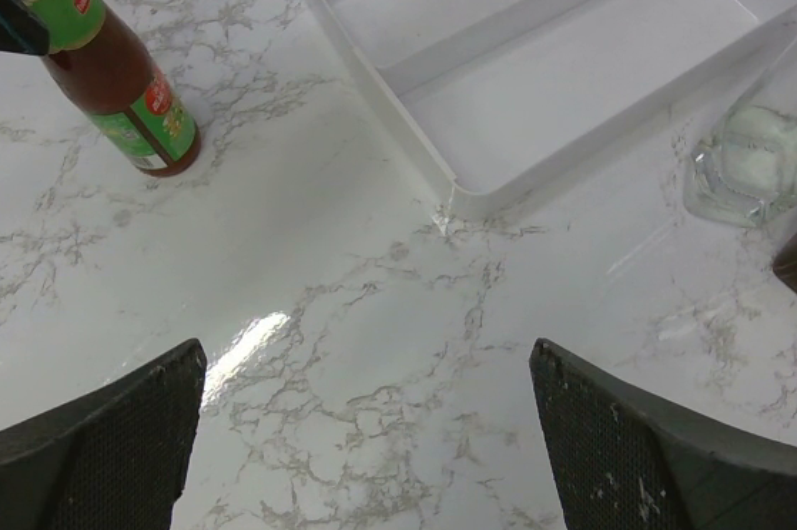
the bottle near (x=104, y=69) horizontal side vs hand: Left
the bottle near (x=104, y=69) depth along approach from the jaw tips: 19 centimeters
